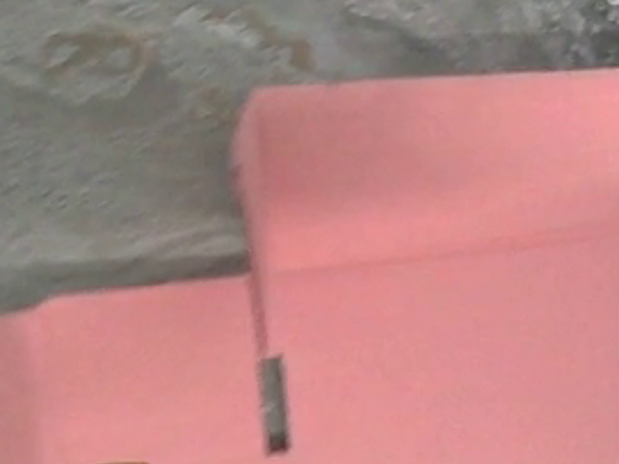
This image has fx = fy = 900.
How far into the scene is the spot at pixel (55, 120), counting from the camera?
19.1 centimetres.

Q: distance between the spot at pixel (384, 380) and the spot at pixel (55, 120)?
Somewhere around 9.0 centimetres.

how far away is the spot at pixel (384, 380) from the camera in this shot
19.9 centimetres or so.

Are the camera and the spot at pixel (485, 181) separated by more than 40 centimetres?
no

